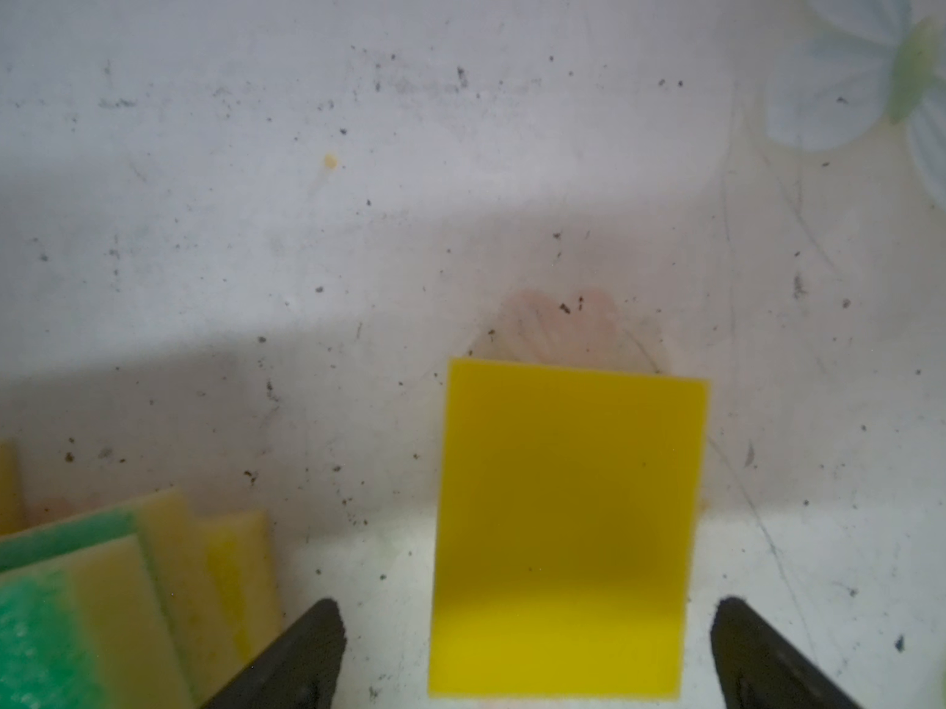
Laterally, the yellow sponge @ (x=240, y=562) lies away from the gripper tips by 8.4 cm to the left.
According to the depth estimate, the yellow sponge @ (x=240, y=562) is 11.9 cm from the camera.
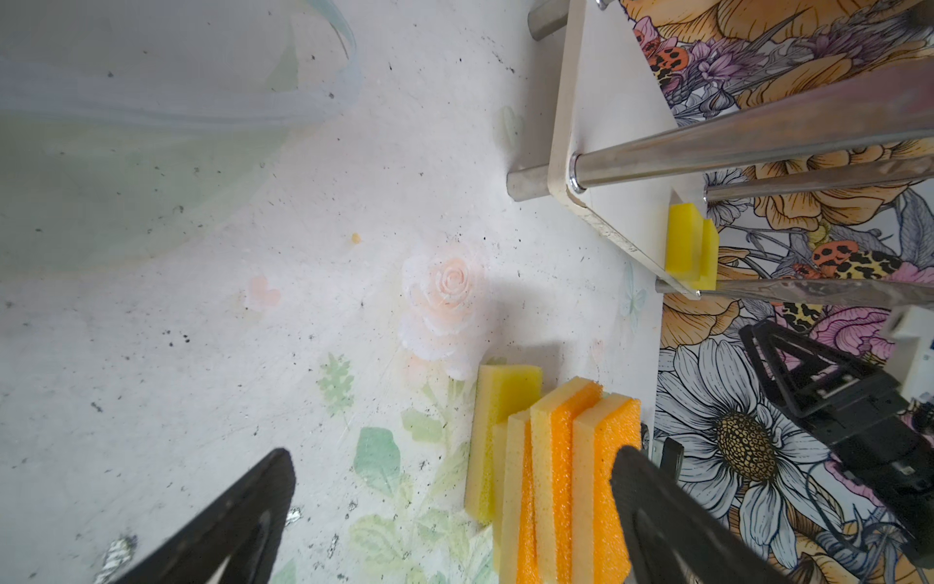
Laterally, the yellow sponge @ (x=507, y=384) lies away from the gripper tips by 4.2 cm to the right.
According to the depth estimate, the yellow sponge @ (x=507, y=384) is 27.6 cm from the camera.
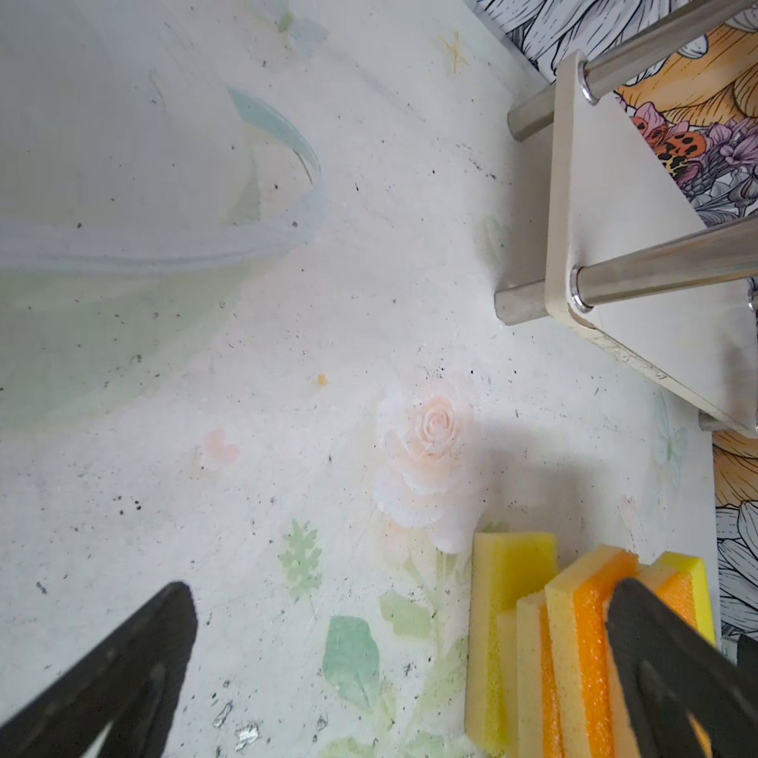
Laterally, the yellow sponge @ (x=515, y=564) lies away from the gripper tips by 7.0 cm to the right.
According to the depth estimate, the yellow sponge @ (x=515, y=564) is 27.6 cm from the camera.
